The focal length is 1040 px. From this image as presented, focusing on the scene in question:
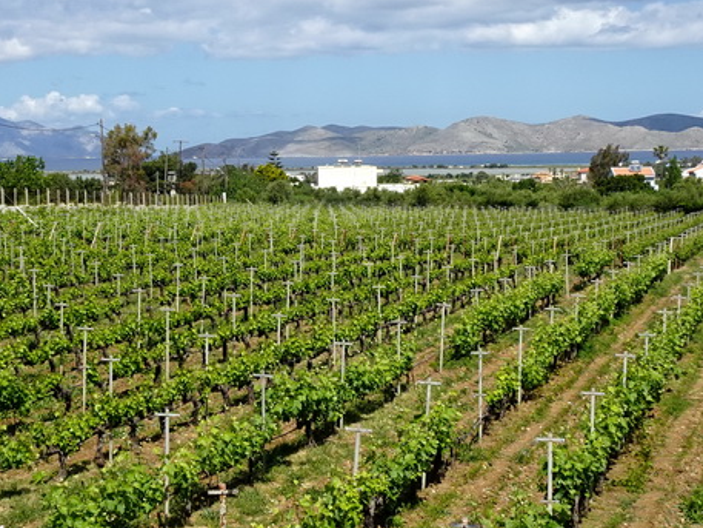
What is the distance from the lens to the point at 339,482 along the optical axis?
12.3 metres

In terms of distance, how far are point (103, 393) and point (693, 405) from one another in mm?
11131

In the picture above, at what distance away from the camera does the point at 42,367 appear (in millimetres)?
22935

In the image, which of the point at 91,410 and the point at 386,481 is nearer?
the point at 386,481

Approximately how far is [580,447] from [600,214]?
62578 mm

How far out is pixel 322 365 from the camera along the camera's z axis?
2295 cm

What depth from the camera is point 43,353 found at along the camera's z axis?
2065cm

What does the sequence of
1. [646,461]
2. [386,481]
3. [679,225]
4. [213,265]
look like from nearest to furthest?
[386,481] < [646,461] < [213,265] < [679,225]

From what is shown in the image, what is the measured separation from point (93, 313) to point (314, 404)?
10.5 meters

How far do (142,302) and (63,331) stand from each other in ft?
16.3

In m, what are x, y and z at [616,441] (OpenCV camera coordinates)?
(3.88, 2.60, 15.30)

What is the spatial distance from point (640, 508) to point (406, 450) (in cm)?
325

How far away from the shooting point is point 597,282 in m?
37.9

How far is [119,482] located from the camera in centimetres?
1196

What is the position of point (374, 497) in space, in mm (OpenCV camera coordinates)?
(283, 2895, 12882)

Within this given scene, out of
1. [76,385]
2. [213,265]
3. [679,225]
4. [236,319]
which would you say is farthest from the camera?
[679,225]

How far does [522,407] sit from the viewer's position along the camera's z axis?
19.8 m

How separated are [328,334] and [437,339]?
3583mm

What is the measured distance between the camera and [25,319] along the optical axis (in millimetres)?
24887

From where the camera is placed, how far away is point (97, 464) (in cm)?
1570

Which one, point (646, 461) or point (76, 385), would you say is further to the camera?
point (76, 385)

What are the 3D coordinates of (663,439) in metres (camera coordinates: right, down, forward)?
(5.23, 2.94, 17.49)

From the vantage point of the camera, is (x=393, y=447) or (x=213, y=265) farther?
(x=213, y=265)
